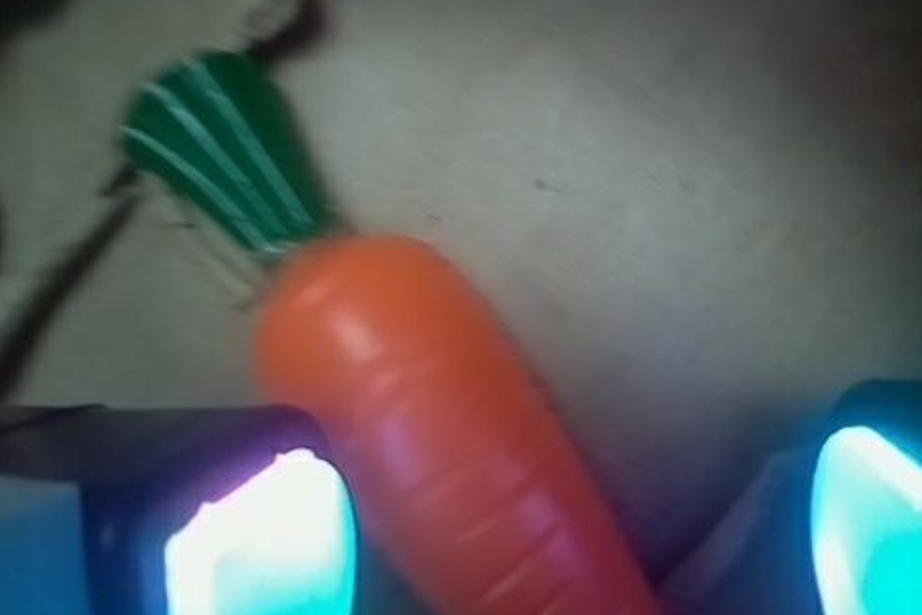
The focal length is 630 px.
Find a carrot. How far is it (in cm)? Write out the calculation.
Position in the image: (474, 494)
Opposite edges: (332, 438), (494, 321)
Size in pixels = sqrt((494 - 332)^2 + (438 - 321)^2) = 200 px
Real size ≈ 2.3 cm
Distance from the camera = focal length * real size / size in pixels = 630 * 2.3 / 200 = 7.2 cm
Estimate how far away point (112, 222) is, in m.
0.088
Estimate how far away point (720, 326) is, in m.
0.085
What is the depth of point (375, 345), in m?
0.071
